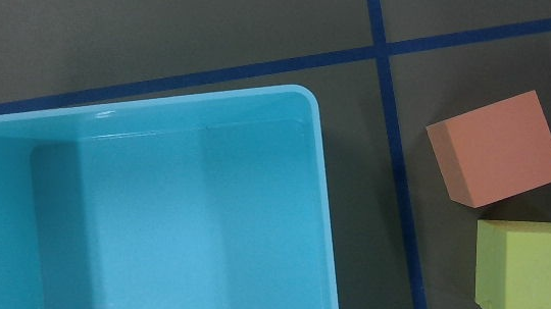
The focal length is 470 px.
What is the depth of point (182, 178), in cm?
37.4
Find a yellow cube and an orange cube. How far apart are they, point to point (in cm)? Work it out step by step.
Yellow cube: at (539, 274), depth ≈ 31.2 cm
Orange cube: at (495, 148), depth ≈ 31.4 cm
Gap across the image ≈ 8.8 cm
Depth gap = 31.4 - 31.2 = 0.2 cm
Straight-line distance = √(gap across the image² + depth gap²) = √(8.8² + 0.2²) = 8.8 cm
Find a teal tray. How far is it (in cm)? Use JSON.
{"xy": [183, 240], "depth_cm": 37.4}
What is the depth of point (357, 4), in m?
0.371
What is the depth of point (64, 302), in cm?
37.7
